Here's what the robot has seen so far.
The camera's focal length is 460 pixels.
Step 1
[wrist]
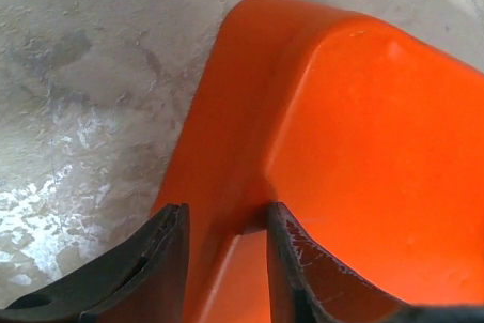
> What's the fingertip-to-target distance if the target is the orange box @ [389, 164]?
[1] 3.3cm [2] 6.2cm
[2]
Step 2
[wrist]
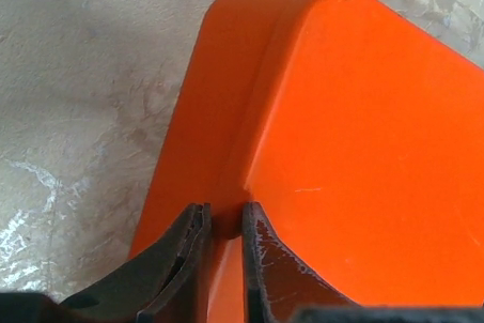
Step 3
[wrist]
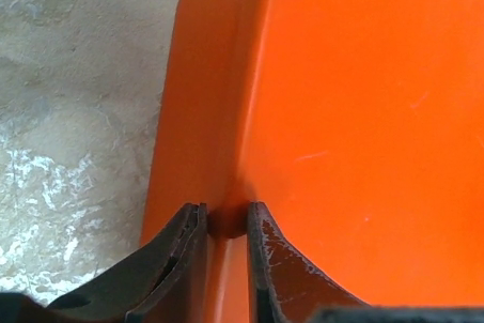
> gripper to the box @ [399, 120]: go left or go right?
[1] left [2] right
[2]
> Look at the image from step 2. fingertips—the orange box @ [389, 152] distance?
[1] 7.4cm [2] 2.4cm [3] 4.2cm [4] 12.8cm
[1]
